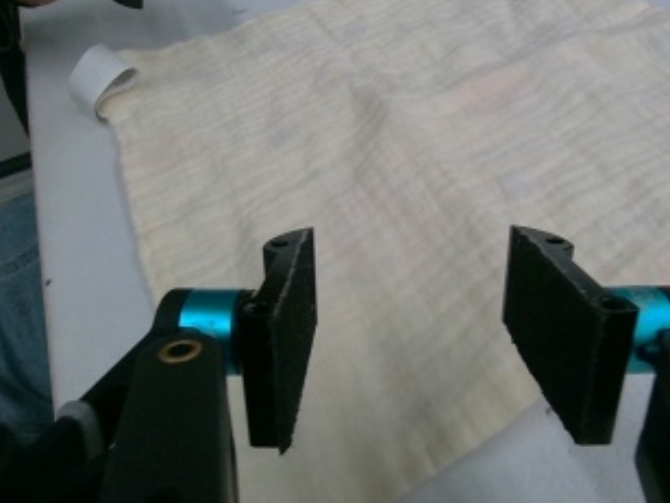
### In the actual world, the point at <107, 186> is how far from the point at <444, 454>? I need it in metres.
~0.199 m

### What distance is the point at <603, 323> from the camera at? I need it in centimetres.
~6.7 cm

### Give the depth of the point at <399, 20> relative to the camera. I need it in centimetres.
~28.8 cm

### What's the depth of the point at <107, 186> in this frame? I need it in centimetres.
~23.8 cm

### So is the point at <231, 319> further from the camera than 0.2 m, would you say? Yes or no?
no

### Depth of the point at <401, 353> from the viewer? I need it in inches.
~6.1 in

